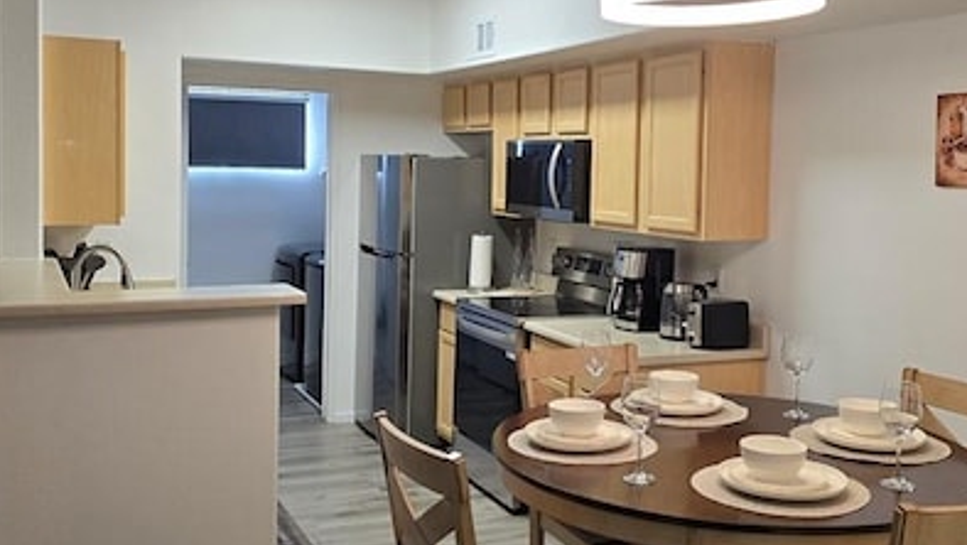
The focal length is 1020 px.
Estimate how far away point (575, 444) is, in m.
2.592
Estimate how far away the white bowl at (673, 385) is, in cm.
303.5
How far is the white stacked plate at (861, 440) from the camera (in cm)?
264.1
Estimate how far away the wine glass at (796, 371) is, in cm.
296.7
